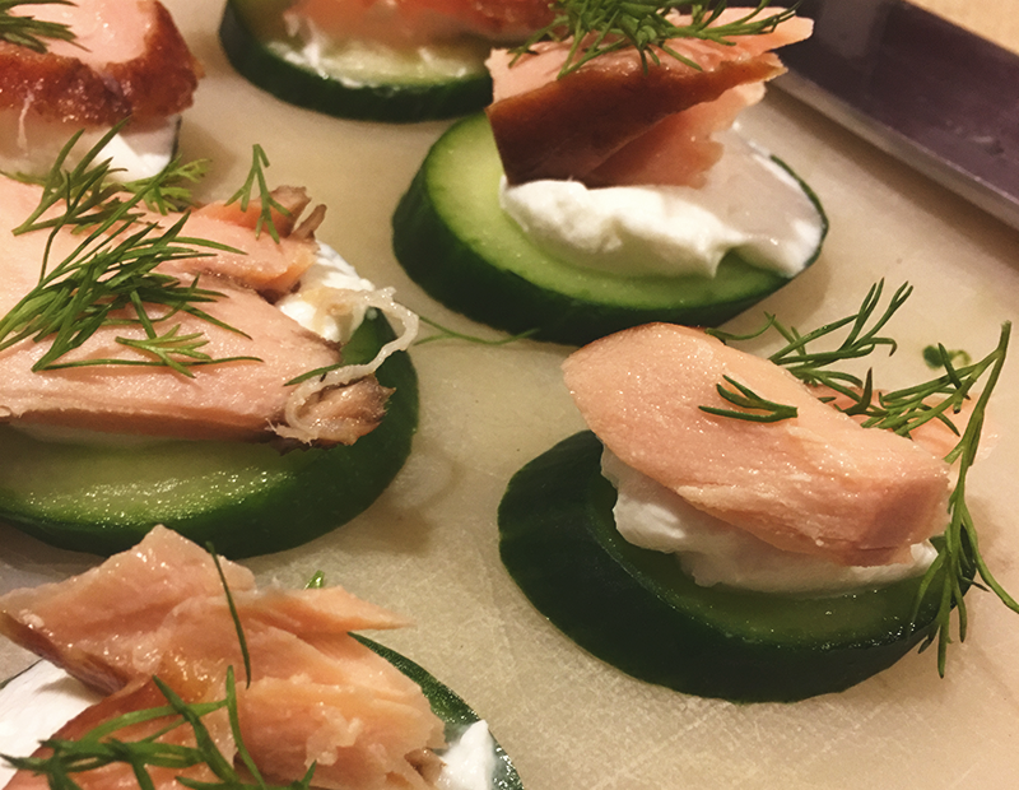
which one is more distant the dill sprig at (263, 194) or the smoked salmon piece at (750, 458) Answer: I'd go with the dill sprig.
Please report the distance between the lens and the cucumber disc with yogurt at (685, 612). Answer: Close to 14.0 cm.
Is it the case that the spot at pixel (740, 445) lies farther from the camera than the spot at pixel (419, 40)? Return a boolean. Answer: False
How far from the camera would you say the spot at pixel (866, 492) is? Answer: Looks like 13.2 cm.
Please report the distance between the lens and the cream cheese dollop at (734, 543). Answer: Roughly 13.9 cm.
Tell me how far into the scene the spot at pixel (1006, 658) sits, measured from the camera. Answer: 15.4 cm from the camera.
